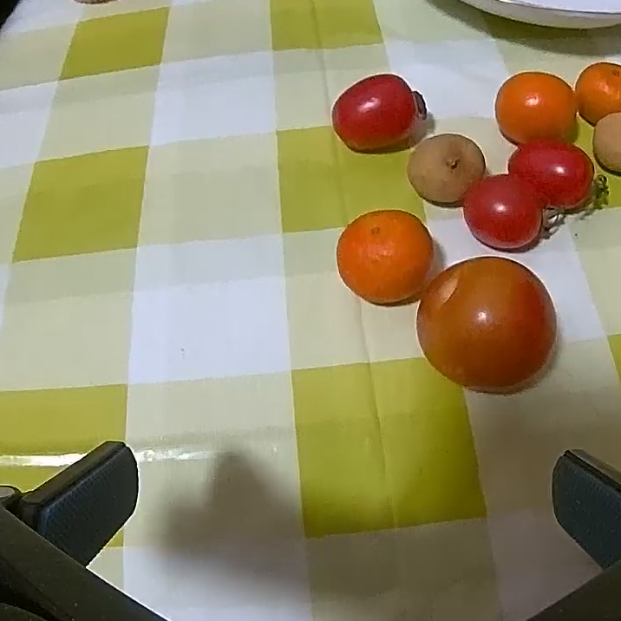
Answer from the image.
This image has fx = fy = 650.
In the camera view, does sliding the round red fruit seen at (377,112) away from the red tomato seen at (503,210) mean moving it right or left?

left

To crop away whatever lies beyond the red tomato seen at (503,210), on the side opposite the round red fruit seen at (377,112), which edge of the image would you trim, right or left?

right

